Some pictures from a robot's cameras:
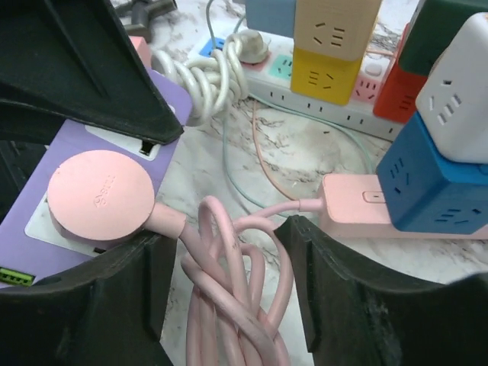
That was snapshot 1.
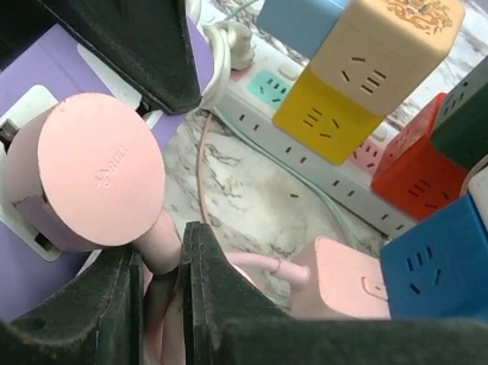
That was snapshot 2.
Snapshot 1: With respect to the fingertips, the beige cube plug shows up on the right side of the frame.
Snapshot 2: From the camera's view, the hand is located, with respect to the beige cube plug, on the left.
